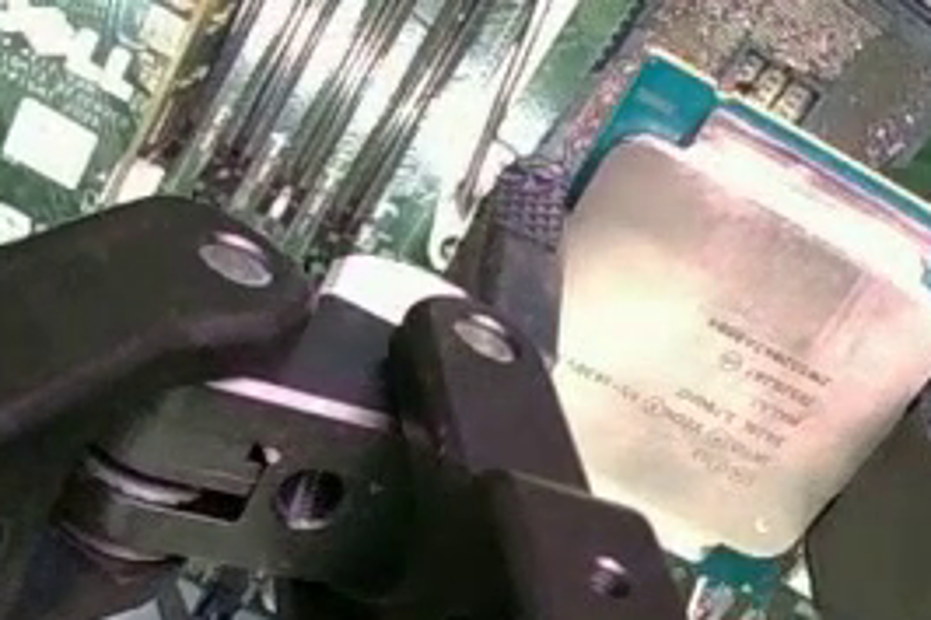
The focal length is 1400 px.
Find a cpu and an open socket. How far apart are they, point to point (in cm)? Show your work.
Cpu: at (750, 348), depth: about 14.5 cm
Open socket: at (792, 1), depth: about 21.2 cm
Difference in the image plane: about 6.0 cm
Depth difference = 21.2 - 14.5 = 6.7 cm
Distance = sqrt(difference in the image plane^2 + depth difference^2) = sqrt(6.0^2 + 6.7^2) = 9.0 cm
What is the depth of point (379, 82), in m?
0.22
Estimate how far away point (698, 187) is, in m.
0.14
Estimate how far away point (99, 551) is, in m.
0.10
